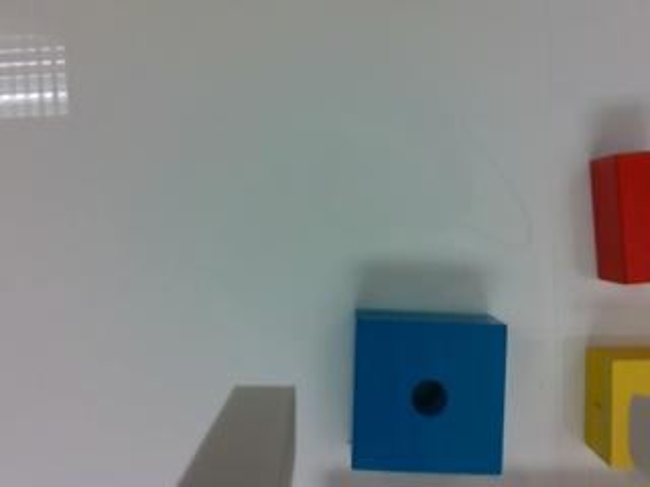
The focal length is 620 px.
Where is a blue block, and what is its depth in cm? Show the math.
Position in the image: (429, 370)
Endpoints: (356, 389), (504, 395)
Span in the image = sqrt((504 - 356)**2 + (395 - 389)**2) = 148 px
True span ~ 7.3 cm
Distance from the camera = focal length * true span / span in the image = 620 * 7.3 / 148 = 30.6 cm
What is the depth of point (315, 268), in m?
0.34
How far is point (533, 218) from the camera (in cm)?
33.8
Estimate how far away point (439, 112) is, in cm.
33.7
